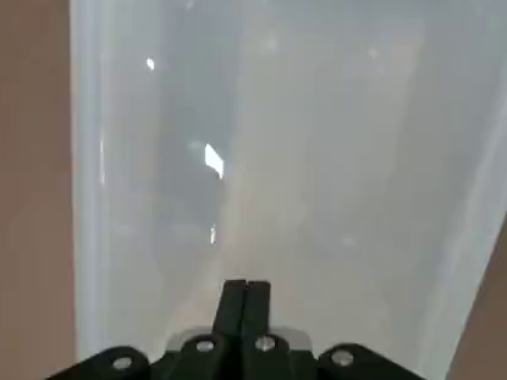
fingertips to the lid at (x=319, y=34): 150 mm
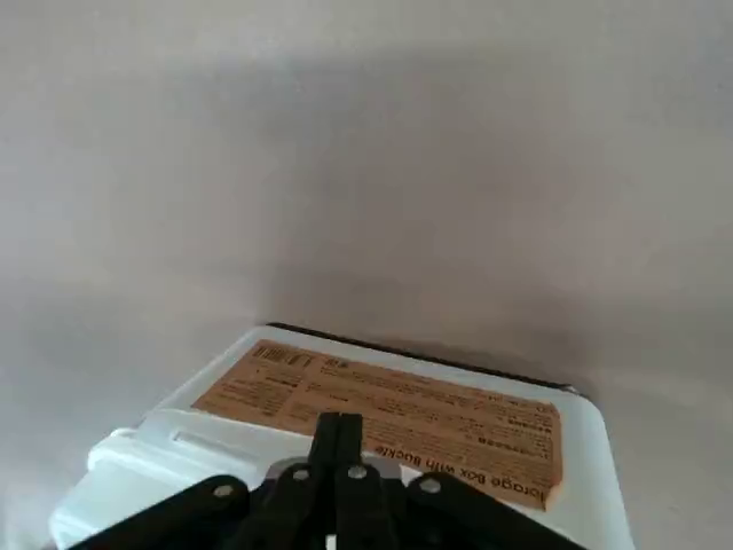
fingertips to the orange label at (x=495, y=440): 68 mm
